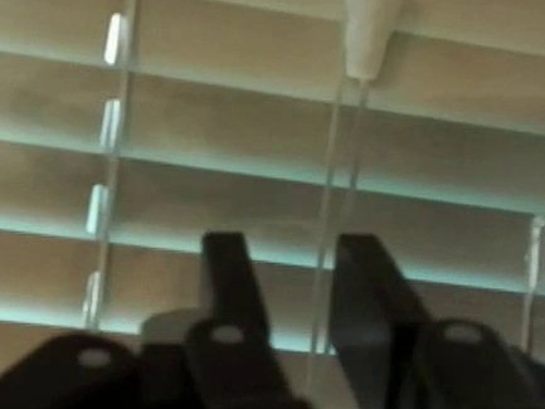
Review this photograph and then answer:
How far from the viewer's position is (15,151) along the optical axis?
0.192 metres

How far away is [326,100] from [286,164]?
18 millimetres

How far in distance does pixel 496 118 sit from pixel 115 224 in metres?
0.097

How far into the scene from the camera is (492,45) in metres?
0.234

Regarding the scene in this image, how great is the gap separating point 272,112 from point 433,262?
0.171ft

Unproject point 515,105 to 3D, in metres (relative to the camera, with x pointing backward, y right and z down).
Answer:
(-0.235, 0.057, -0.024)

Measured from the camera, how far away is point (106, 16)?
20.1 centimetres

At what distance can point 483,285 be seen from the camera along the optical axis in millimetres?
230

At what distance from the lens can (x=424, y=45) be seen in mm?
228

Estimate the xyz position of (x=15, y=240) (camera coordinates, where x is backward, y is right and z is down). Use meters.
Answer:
(-0.191, -0.054, 0.008)

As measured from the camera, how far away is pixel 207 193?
0.677 ft

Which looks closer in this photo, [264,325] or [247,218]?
[264,325]

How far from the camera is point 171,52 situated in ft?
0.674

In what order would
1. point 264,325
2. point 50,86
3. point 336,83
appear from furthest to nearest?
point 336,83 > point 50,86 > point 264,325

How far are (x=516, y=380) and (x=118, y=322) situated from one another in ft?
0.322

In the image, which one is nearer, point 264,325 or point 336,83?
point 264,325

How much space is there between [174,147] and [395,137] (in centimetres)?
5.3

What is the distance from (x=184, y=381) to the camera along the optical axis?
123 millimetres

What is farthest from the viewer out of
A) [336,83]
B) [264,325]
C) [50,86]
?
[336,83]

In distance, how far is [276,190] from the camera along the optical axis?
8.36 inches

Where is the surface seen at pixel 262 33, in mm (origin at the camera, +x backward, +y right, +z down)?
(-213, -3, -39)

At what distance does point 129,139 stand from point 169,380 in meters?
0.088
